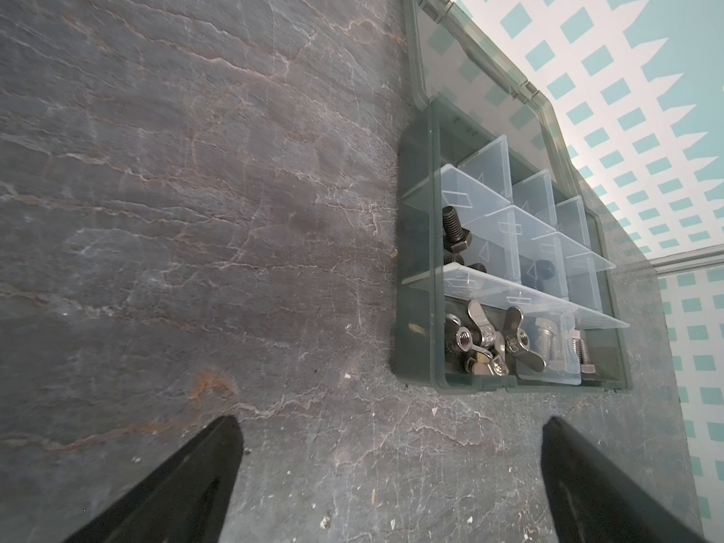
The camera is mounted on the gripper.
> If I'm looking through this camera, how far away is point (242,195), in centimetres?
17.9cm.
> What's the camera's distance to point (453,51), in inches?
13.5in.
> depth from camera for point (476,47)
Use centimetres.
36.8cm.
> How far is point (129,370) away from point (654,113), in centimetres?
67.8cm.
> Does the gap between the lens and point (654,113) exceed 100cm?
No.
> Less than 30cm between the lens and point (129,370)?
Yes.
